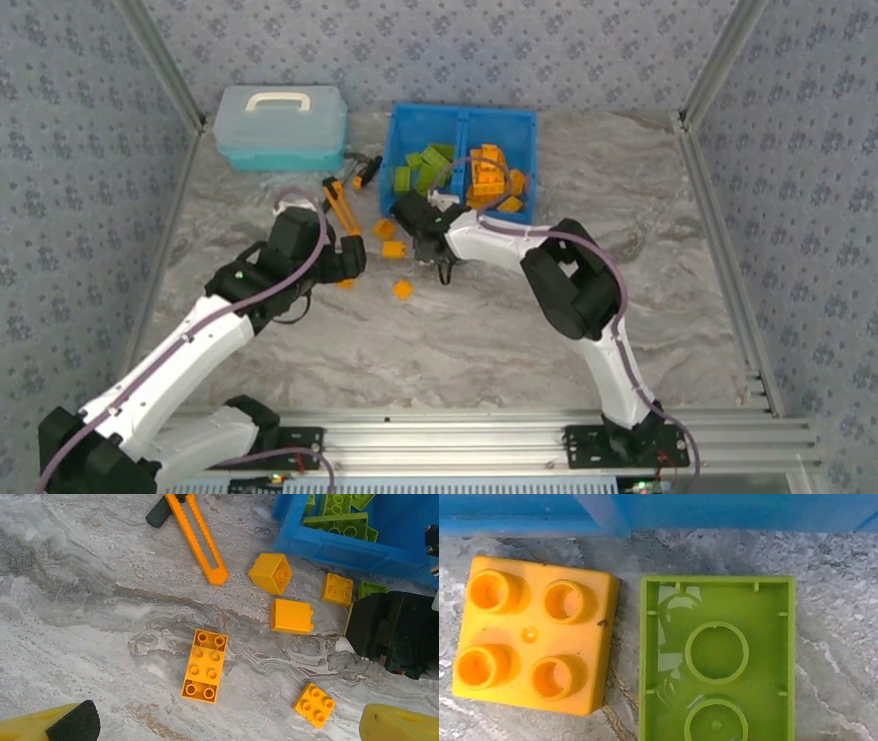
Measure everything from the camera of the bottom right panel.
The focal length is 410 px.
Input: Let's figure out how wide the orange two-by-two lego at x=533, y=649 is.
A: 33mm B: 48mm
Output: A
